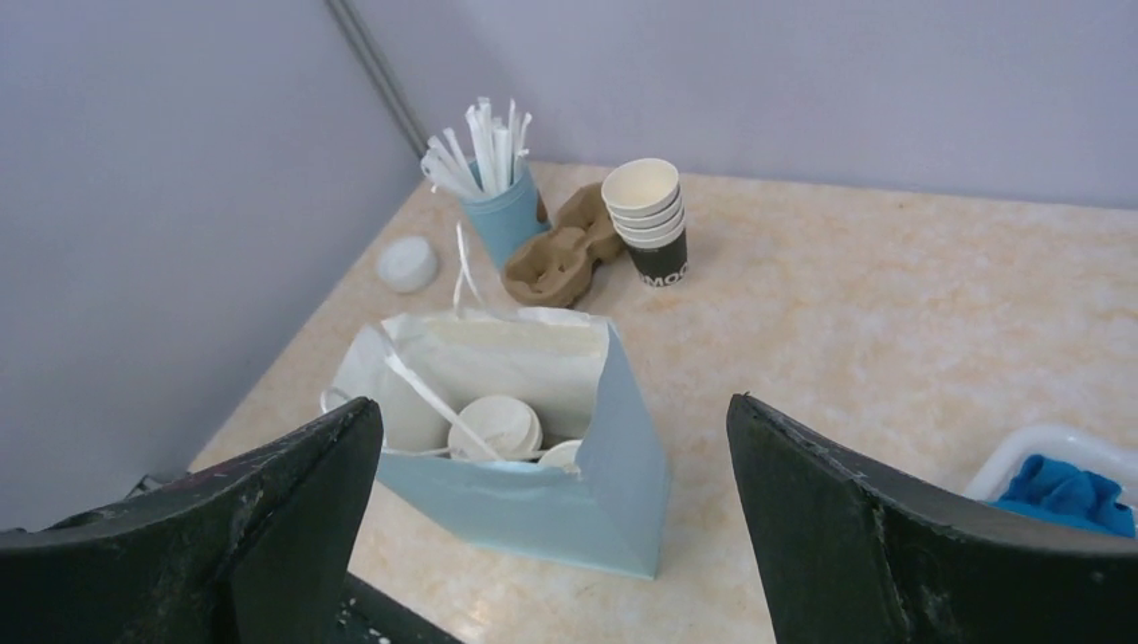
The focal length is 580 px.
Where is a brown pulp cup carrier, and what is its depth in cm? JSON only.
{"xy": [546, 275], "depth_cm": 80.9}
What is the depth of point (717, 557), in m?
0.553
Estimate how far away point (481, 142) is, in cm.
78.4
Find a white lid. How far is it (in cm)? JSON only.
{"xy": [408, 262], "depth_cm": 90.4}
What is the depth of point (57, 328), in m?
0.719
